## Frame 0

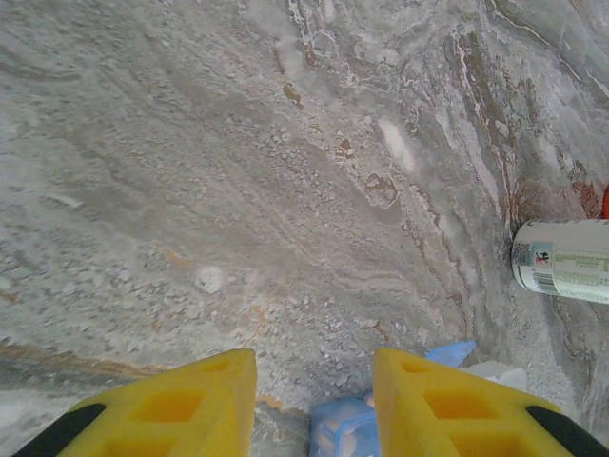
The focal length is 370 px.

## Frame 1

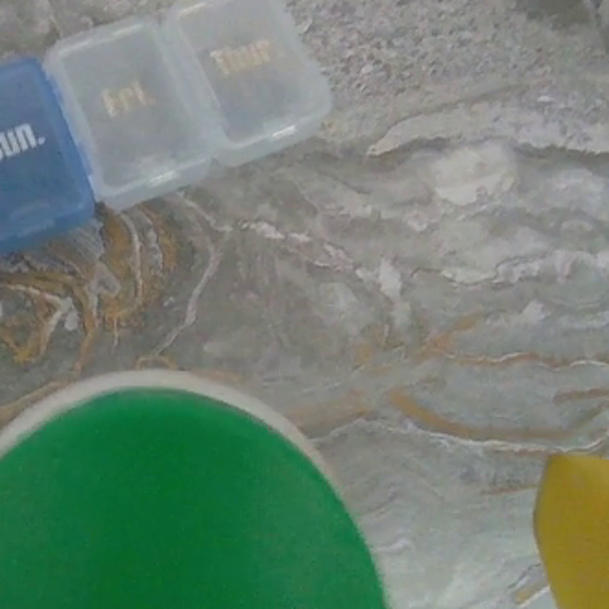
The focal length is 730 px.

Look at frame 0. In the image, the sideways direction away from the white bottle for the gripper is left.
